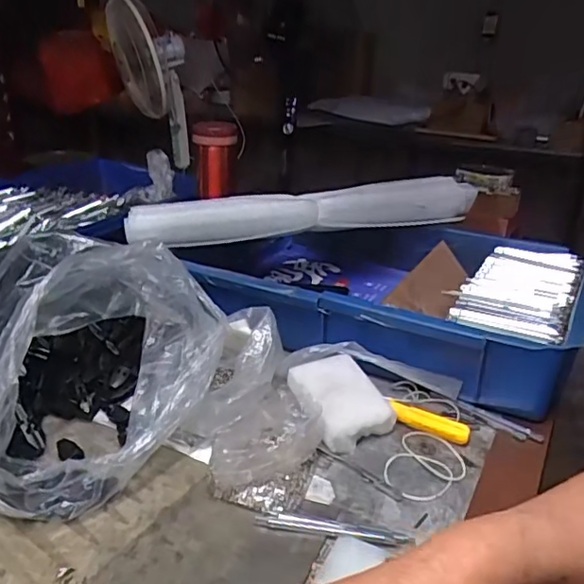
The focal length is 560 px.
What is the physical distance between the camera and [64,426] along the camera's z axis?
44.5cm

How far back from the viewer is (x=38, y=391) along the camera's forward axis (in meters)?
0.453

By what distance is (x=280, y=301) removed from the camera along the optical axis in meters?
0.522

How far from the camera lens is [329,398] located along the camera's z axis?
447 millimetres

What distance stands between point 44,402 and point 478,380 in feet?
1.179

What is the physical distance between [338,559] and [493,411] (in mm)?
204

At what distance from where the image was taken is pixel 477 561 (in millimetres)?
230

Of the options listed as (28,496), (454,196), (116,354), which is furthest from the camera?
(454,196)

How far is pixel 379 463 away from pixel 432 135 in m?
1.593

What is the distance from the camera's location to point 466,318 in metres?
0.488

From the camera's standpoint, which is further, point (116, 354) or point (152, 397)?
point (116, 354)

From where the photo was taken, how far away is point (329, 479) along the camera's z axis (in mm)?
405

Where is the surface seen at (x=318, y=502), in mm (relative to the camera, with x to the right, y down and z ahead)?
(18, 144, 383)

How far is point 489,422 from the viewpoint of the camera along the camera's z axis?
46.1cm

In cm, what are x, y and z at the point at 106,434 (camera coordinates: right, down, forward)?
(-14.6, 11.2, 44.0)

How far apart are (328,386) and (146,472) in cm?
15.5

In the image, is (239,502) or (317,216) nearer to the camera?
(239,502)

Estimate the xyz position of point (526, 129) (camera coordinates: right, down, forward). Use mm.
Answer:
(670, -462, 1595)

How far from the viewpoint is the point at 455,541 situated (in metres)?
0.243

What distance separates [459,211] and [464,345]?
1.006 ft

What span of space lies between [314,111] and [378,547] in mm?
1706

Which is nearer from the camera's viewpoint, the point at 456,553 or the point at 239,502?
the point at 456,553

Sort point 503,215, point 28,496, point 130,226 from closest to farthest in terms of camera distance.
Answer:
1. point 28,496
2. point 130,226
3. point 503,215
